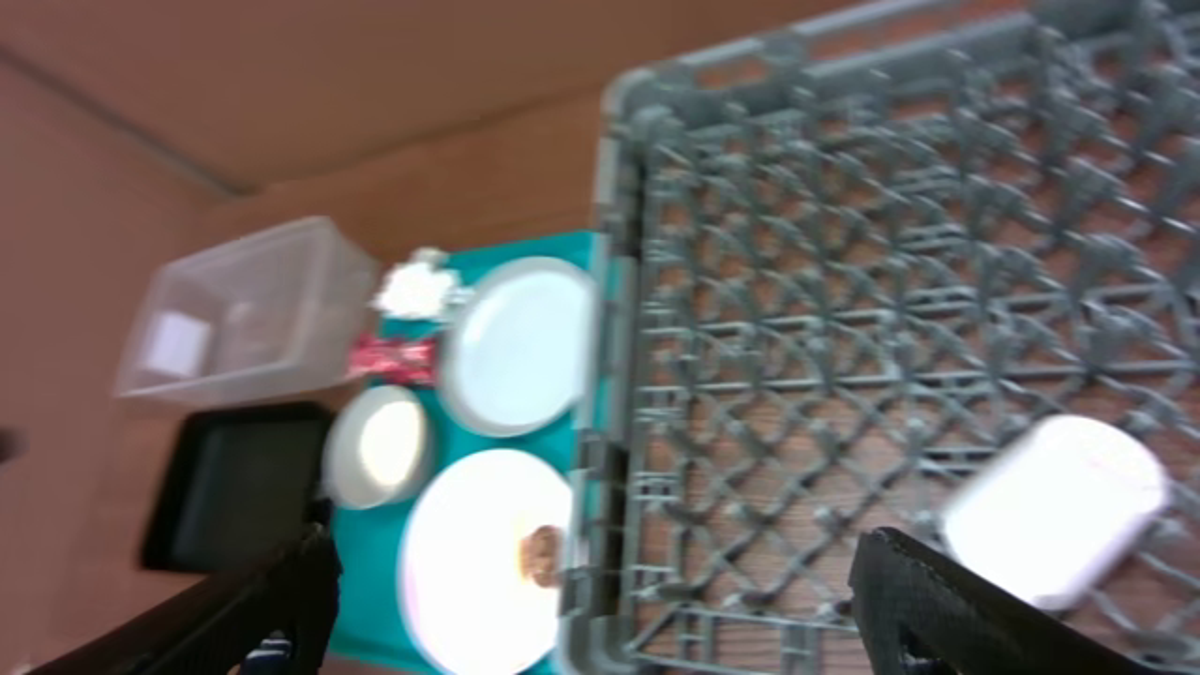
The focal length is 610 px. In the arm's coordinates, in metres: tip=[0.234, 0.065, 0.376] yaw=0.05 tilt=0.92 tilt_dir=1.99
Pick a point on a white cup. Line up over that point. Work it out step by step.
White cup: pixel (1050, 510)
Going straight down, the gripper lands at: (832, 590)
Error right in the image ≈ 0.117 m
Error up in the image ≈ 0.036 m
Image right, in the arm's axes = (cos(yaw), sin(yaw)) = (cos(0.05), sin(0.05)) = (0.999, 0.050)
Image up, in the arm's axes = (-sin(yaw), cos(yaw)) = (-0.050, 0.999)
Move = error right * image right + error up * image up = 0.117 * (0.999, 0.050) + 0.036 * (-0.050, 0.999) = (0.115, 0.042) m
Target = tip + move = (0.234, 0.065) + (0.115, 0.042) = (0.349, 0.107) m
Distance to move = sqrt(0.115^2 + 0.042^2) = 0.122 m
Lined up before moving (within 0.02 m)? 0.122 >= 0.02, so no
